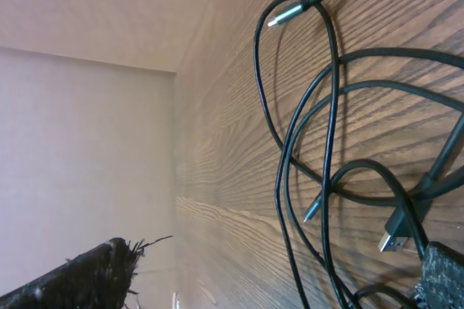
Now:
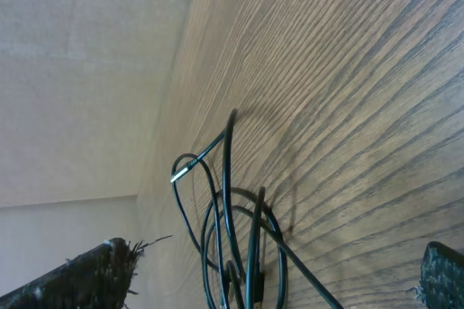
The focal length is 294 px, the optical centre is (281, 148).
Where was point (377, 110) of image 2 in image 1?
out of view
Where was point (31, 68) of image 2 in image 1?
out of view
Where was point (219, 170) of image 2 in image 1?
[351, 22]
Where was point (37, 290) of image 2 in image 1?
on the gripper
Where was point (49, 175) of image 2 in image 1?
[84, 22]
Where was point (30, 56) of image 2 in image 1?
out of view
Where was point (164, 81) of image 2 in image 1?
out of view
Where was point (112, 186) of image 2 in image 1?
[151, 56]
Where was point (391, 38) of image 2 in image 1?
out of view
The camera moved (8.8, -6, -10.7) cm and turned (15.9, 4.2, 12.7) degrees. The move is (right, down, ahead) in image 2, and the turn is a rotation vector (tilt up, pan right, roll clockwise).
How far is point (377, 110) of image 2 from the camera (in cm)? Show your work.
Match in image 1: out of view, so can't triangulate
Depth ≈ 14.1 cm
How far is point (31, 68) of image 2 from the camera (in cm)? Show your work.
Match in image 1: out of view, so can't triangulate
Depth ≈ 41.5 cm
